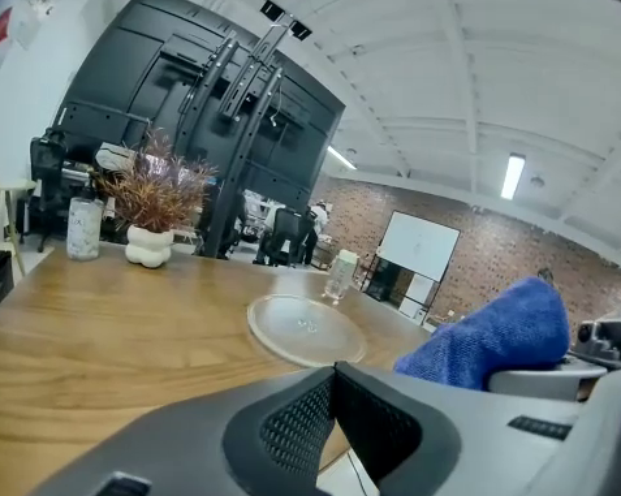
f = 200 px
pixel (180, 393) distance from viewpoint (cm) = 15.4
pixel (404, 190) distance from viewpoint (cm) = 408.8
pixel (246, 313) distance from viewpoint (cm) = 36.1
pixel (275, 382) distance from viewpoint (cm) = 8.0
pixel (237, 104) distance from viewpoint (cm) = 66.3
